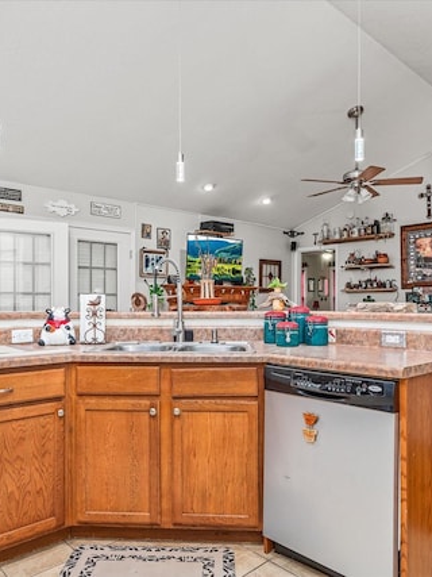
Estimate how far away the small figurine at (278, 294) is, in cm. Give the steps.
Edge pixels: (259, 305), (293, 305)
Physical span ≈ 19.8 cm
Apparent span = 293 - 259 = 34 px
Focal length ≈ 450 px
Depth = focal length · physical span / apparent span = 450 · 19.8 / 34 = 262.1 cm
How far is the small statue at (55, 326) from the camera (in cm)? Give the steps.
Edge pixels: (57, 307), (57, 345)
Physical span ≈ 20.6 cm
Apparent span = 345 - 307 = 38 px
Depth = focal length · physical span / apparent span = 450 · 20.6 / 38 = 243.9 cm
